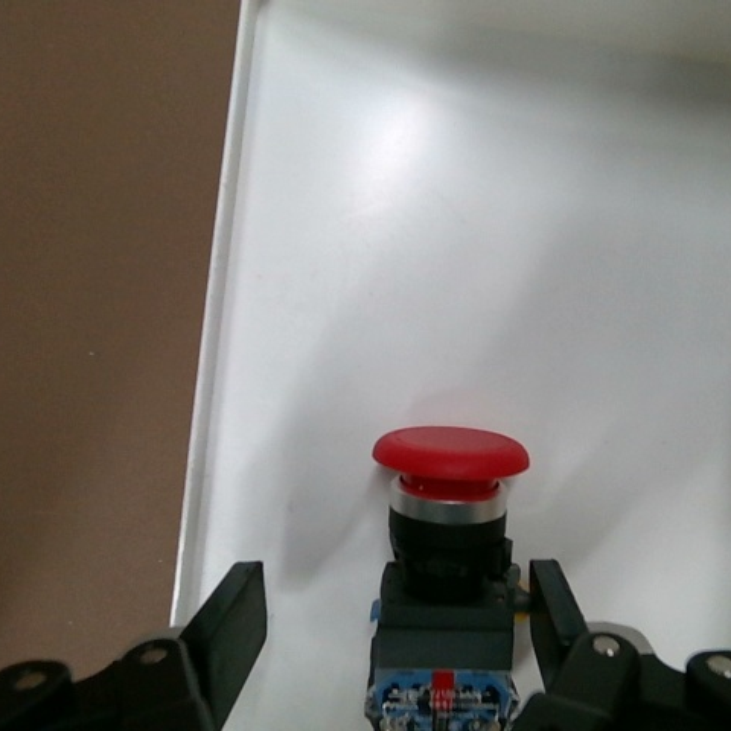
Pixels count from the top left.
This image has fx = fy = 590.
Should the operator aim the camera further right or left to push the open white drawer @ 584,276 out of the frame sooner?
left
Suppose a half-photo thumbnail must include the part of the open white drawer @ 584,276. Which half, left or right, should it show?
right
